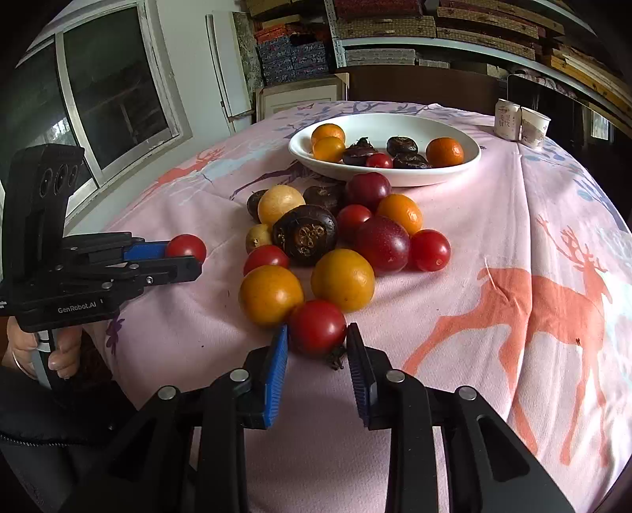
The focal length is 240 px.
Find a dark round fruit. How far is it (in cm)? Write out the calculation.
Location: (306, 232)
Edges: (284, 252), (330, 213)
Size in the image = sqrt((330 - 284)^2 + (252 - 213)^2) = 60 px
Real size ≈ 4.2 cm
Depth = focal length * real size / size in the image = 240 * 4.2 / 60 = 16.8 cm
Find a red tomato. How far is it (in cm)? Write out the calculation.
Location: (266, 255)
Edges: (245, 262), (285, 254)
Size in the image = sqrt((285 - 245)^2 + (262 - 254)^2) = 41 px
Real size ≈ 2.8 cm
Depth = focal length * real size / size in the image = 240 * 2.8 / 41 = 16.4 cm
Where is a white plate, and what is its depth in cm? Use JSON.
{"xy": [378, 127], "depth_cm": 35.8}
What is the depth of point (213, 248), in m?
0.22
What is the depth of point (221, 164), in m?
0.39
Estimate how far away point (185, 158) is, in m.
1.16
